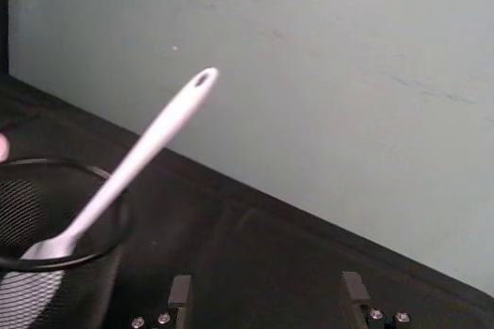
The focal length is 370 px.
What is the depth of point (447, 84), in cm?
62.1
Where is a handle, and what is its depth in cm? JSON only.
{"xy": [173, 116], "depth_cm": 21.4}
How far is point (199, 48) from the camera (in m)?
0.73
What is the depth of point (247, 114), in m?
0.75
